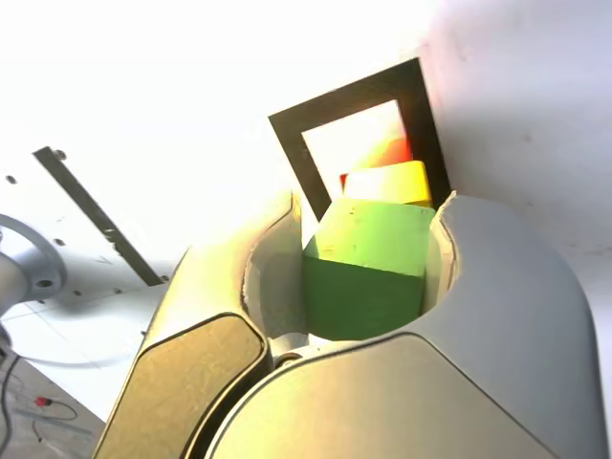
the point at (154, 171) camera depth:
28cm.
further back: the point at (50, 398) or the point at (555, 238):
The point at (50, 398).
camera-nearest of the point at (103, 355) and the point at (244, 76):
The point at (244, 76).
